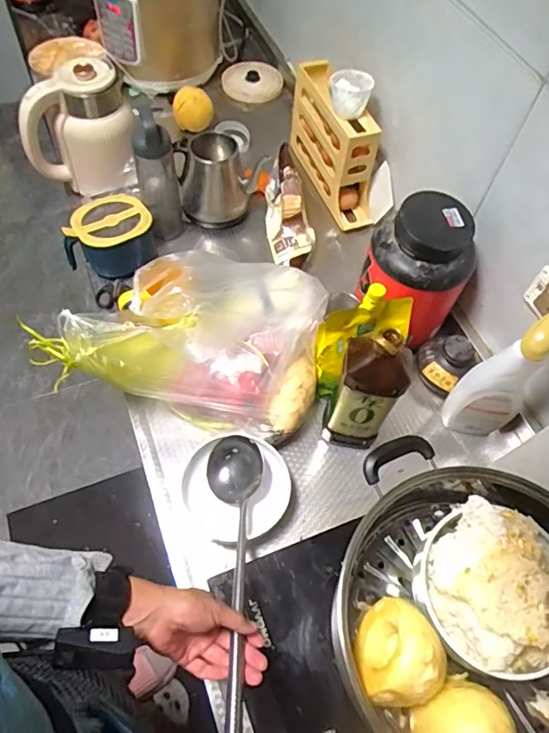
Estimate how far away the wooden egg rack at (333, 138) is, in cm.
104.5
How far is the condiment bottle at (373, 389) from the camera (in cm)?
70.6
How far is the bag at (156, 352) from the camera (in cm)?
79.8
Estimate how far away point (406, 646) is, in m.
0.453
